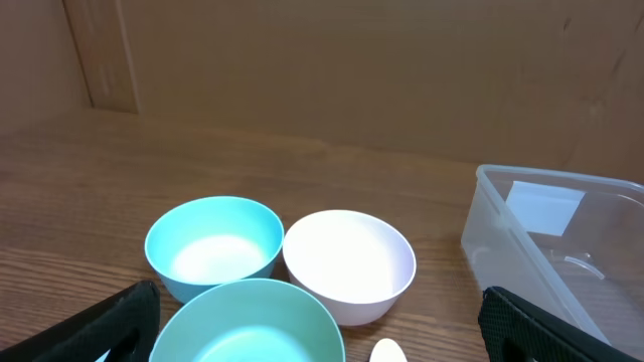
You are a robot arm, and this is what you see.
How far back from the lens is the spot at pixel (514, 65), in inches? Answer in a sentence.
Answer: The estimated depth of the spot at pixel (514, 65) from the camera is 20in.
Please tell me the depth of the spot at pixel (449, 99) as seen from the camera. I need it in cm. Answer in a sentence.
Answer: The distance between the lens and the spot at pixel (449, 99) is 56cm.
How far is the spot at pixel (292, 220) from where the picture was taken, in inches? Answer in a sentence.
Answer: Looking through the camera, the spot at pixel (292, 220) is about 16in away.
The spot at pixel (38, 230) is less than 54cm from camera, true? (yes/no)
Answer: yes
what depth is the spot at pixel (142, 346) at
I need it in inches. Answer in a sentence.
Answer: The spot at pixel (142, 346) sits 3in from the camera.
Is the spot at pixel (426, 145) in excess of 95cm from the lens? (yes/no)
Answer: no
